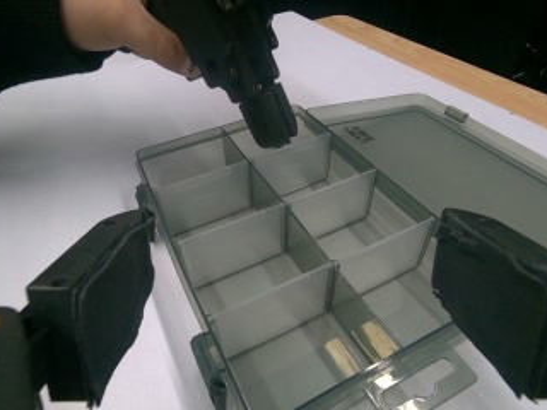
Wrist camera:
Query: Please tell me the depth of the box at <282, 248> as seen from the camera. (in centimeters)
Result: 23.2 centimeters.
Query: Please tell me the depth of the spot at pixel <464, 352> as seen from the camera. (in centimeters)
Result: 19.0 centimeters.
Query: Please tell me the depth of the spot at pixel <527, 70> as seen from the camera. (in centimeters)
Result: 148.0 centimeters.
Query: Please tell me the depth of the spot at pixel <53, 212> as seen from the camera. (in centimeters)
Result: 27.2 centimeters.
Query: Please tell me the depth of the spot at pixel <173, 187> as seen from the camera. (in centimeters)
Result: 23.0 centimeters.
